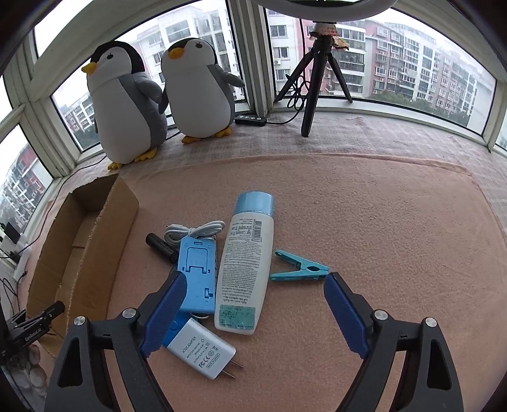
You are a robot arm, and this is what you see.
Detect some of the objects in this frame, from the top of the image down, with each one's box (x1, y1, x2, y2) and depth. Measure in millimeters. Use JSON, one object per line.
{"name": "penguin plush toy", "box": [159, 38, 245, 143], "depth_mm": 281}
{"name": "penguin plush toy", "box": [81, 41, 167, 170], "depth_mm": 305}
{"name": "black remote control", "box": [234, 114, 267, 126], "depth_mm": 368}
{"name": "white bottle", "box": [215, 191, 274, 335], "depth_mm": 164}
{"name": "white coiled cable", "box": [164, 221, 225, 247], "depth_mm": 208}
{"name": "blue plastic device", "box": [178, 236, 216, 314], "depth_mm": 184}
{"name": "teal clothespin", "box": [270, 249, 330, 281], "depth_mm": 174}
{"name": "white power adapter", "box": [166, 318, 236, 380], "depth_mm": 125}

